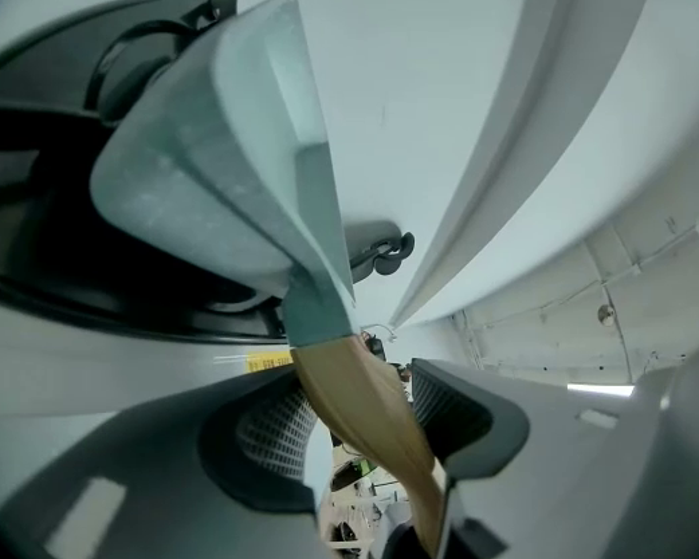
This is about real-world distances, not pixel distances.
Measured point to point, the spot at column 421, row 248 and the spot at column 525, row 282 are 88.0 inches apart.
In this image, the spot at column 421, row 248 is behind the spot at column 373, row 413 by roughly 38.8 inches.
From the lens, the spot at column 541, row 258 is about 53.0 inches away.
